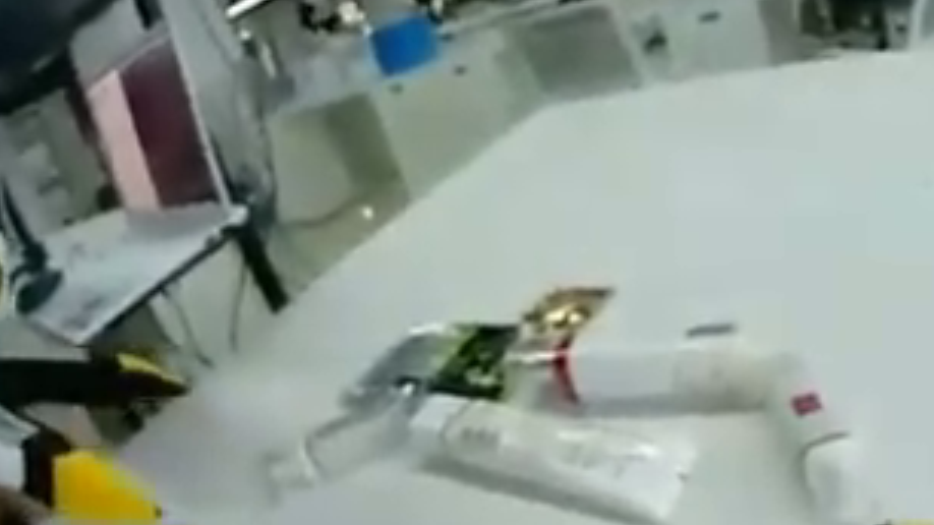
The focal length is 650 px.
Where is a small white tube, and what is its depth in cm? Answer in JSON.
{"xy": [602, 471], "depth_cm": 34.8}
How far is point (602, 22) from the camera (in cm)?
203.2
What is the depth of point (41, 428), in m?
0.224
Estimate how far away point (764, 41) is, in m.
2.247
